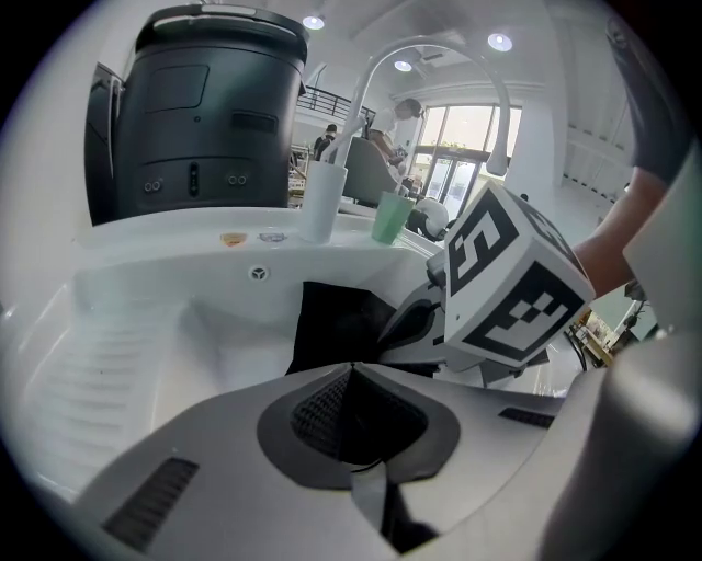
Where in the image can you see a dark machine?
(203,110)

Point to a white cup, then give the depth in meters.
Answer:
[319,202], 0.209 meters

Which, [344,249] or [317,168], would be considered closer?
[317,168]

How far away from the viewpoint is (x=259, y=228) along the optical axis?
0.237 metres

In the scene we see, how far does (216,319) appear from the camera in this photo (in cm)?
18.8

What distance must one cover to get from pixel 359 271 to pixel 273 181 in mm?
392

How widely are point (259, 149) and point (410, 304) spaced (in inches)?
20.39

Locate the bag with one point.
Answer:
(328, 323)

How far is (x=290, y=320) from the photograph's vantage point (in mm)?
255

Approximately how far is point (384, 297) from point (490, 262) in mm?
295

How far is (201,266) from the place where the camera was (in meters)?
0.158

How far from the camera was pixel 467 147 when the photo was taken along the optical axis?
10.507 feet

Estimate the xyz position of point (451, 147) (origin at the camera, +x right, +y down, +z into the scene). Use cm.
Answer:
(301.7, -394.3, 358.2)

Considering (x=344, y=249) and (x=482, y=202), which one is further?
(x=344, y=249)

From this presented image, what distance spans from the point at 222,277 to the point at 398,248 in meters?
0.299

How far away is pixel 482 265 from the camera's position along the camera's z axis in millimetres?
66

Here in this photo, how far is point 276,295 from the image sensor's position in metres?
0.229

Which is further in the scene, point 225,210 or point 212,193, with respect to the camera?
point 212,193

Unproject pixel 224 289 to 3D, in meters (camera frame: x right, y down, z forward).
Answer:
(-0.159, 0.011, 0.185)

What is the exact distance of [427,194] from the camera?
15.321 feet
